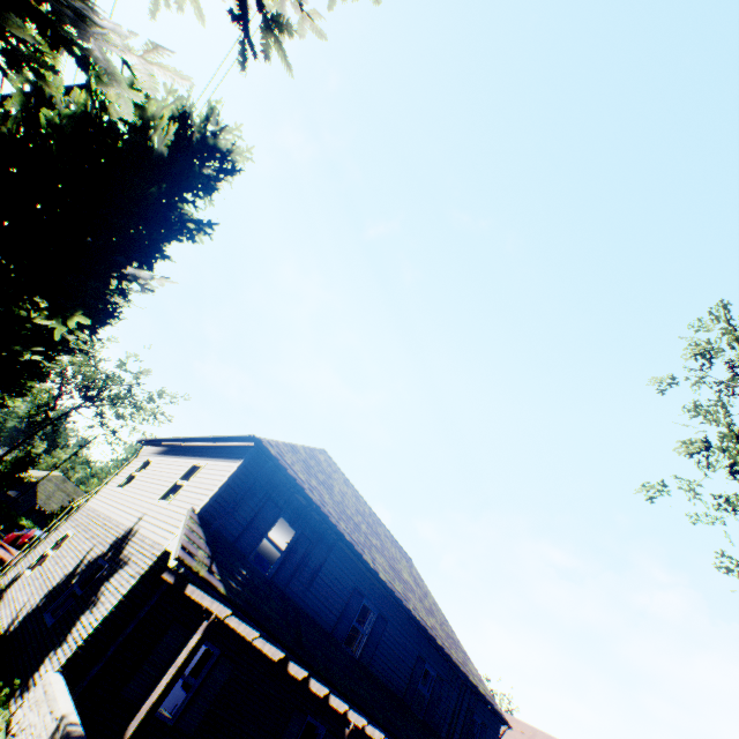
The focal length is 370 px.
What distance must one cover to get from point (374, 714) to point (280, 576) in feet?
17.7

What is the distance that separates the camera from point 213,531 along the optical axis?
386 inches

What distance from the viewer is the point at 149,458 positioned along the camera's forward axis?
15906 millimetres

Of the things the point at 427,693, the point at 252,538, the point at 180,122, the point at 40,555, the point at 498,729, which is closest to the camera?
the point at 180,122

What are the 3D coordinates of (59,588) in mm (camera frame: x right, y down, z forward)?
(-8672, 6121, 10336)

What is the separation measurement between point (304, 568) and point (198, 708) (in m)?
3.96

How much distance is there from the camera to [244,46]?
73.4 inches

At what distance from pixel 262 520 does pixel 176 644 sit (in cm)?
333

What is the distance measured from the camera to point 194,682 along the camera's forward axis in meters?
9.09

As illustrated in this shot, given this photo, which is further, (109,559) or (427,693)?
(427,693)

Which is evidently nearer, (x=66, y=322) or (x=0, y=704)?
(x=0, y=704)

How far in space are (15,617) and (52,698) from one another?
221 inches

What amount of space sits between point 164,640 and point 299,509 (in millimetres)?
4518

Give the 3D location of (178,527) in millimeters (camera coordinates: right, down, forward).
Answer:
(-4950, 4082, 9570)

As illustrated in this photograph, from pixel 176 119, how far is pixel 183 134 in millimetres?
258

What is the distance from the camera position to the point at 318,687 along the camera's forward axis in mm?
7984

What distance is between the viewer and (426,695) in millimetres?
15148

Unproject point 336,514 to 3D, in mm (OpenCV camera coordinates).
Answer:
(-1205, 5307, 13531)

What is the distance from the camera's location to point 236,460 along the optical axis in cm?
1108

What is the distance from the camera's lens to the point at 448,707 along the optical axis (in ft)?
52.5

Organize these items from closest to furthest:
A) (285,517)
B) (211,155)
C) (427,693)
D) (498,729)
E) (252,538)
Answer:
(211,155)
(252,538)
(285,517)
(427,693)
(498,729)

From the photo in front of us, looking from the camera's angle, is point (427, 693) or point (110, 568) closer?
point (110, 568)

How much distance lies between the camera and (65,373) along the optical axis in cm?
4653
